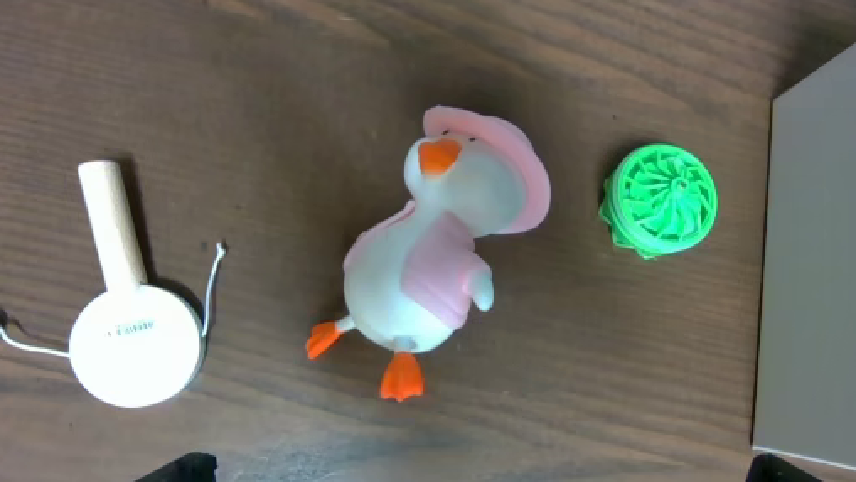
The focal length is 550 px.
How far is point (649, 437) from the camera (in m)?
0.261
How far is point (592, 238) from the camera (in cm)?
27.1
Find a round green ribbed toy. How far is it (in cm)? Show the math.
Position in the image: (658, 211)
Endpoints: (610, 225), (710, 175)
Apparent size = √((710 − 610)² + (225 − 175)²) = 112 px
True size ≈ 5.3 cm
Distance from the camera = focal length × true size / apparent size = 550 × 5.3 / 112 = 26.0 cm
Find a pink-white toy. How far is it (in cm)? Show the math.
Position in the image: (418, 275)
Endpoints: (384, 346), (508, 122)
Apparent size = √((508 − 384)² + (346 − 122)²) = 256 px
True size ≈ 10.4 cm
Distance from the camera = focal length × true size / apparent size = 550 × 10.4 / 256 = 22.3 cm
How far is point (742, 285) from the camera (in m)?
0.280
